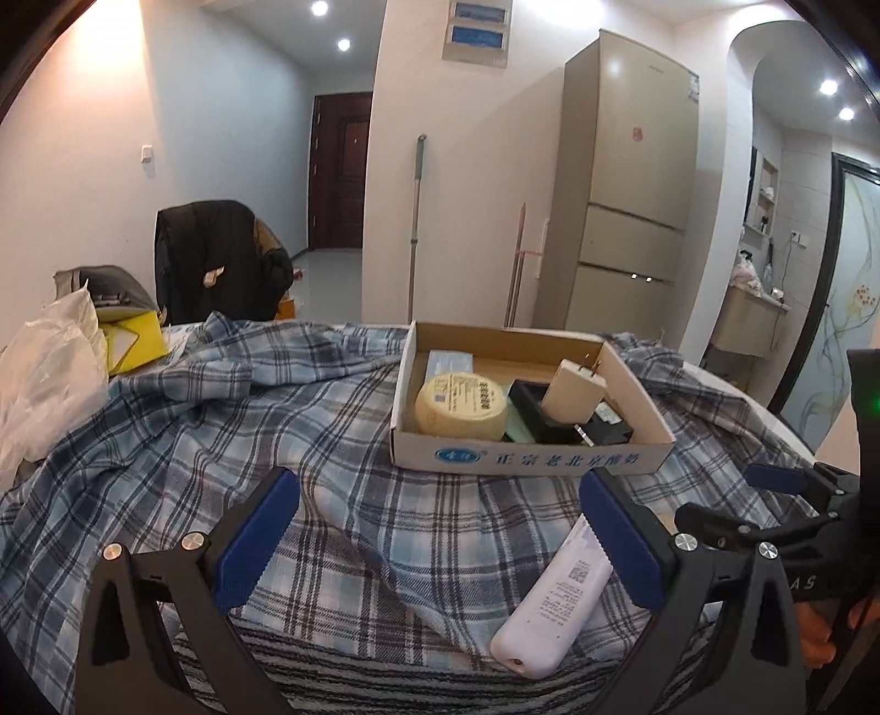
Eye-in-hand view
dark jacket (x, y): column 220, row 258
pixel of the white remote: column 556, row 600
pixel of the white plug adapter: column 572, row 392
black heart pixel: can't see any black heart
